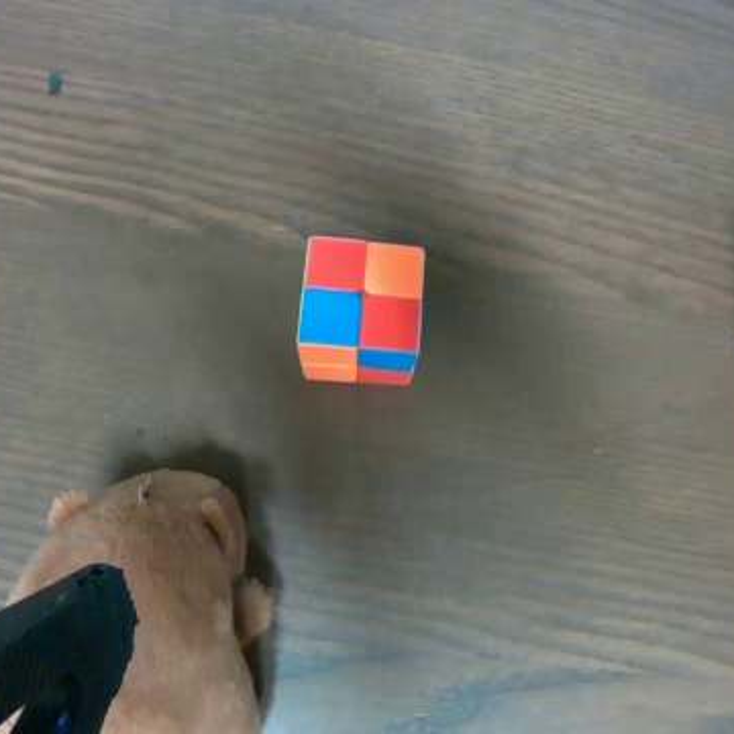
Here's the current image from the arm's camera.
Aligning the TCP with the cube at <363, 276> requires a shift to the left.
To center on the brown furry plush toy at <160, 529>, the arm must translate left.
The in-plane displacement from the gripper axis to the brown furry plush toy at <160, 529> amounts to 0.090 m left and 0.071 m down.
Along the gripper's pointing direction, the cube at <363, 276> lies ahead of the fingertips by 0.195 m.
